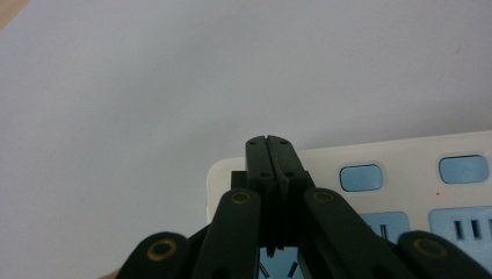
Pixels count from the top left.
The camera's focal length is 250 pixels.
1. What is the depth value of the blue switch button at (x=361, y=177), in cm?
About 11.5 cm.
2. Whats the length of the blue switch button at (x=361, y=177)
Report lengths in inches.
About 0.7 in.
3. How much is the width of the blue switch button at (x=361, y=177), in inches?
About 0.5 in.
